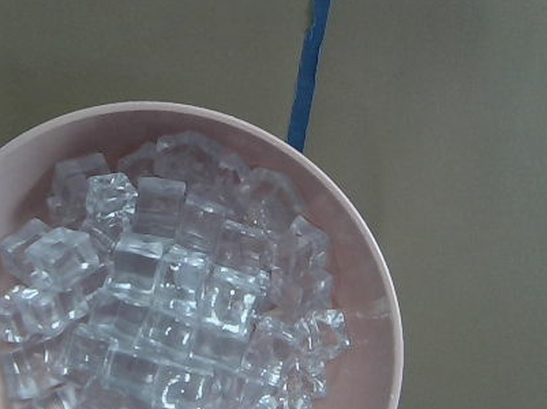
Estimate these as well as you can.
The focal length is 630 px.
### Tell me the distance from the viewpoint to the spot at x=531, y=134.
34.6 cm

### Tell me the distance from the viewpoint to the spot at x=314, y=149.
34.5 cm

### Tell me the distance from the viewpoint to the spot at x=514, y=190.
35.0 cm

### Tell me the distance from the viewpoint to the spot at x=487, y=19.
33.7 cm

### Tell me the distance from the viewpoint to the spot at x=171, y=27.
33.4 cm

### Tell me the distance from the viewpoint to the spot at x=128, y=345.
29.5 cm

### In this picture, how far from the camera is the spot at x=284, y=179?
29.5 cm

